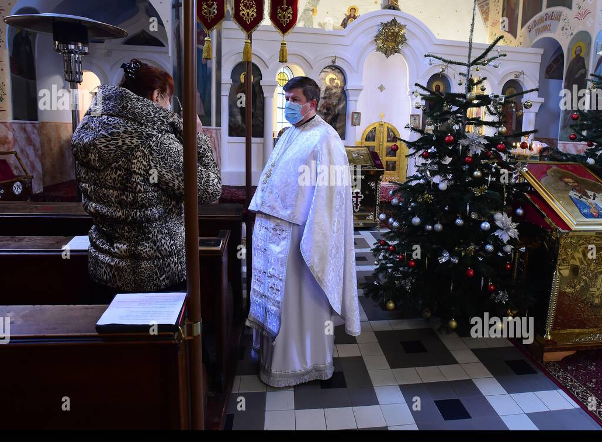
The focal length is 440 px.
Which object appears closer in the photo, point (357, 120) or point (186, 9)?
point (186, 9)

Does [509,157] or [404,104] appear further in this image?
[404,104]

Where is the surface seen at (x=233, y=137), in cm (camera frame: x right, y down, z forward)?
(-170, -212, 1118)

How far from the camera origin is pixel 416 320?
4129 millimetres

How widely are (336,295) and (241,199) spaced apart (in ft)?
21.8

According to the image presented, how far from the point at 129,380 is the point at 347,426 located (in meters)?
1.45

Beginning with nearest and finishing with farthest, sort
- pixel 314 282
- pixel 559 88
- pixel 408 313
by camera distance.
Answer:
pixel 314 282, pixel 408 313, pixel 559 88

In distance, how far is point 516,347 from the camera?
361 cm

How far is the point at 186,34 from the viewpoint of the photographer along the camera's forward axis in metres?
1.39

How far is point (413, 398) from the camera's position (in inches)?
115

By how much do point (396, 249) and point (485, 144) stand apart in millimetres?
1148

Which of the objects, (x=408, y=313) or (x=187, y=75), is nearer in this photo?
(x=187, y=75)

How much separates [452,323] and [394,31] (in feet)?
32.5

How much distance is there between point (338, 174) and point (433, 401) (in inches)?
64.1

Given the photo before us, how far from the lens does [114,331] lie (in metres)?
1.62

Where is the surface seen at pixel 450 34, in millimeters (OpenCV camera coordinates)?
(5131, -6426, 14538)

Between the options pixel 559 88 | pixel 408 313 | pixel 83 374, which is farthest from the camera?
pixel 559 88

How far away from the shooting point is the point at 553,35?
11394 mm

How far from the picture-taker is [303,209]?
2.87m

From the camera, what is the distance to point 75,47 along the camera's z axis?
3882 millimetres

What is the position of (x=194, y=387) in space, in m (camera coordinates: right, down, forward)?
(-0.38, 0.60, 1.63)

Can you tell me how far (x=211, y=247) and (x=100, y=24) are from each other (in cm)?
233

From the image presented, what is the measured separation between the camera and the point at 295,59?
445 inches
